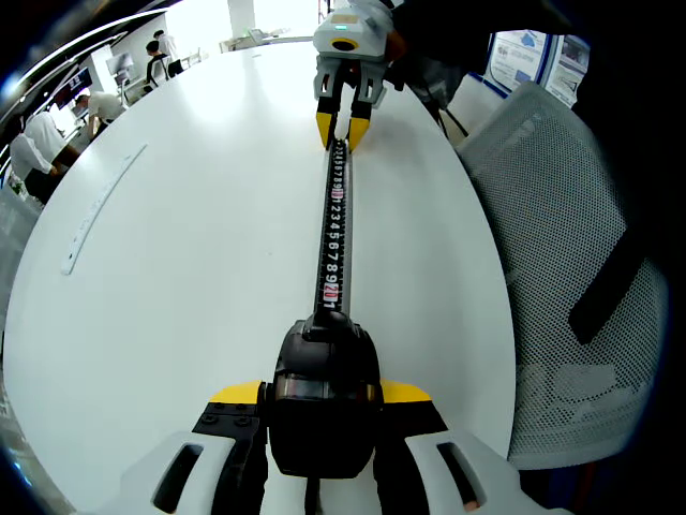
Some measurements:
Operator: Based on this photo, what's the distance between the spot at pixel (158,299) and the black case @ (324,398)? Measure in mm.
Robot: It's about 192 mm.
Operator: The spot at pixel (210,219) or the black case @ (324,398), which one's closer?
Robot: the black case @ (324,398)
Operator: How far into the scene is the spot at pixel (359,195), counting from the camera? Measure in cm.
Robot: 22.7 cm.
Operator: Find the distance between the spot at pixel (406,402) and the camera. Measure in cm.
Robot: That's 7.7 cm.
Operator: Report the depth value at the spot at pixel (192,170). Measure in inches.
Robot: Depth: 9.8 in.
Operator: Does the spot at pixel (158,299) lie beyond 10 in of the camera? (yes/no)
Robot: No.
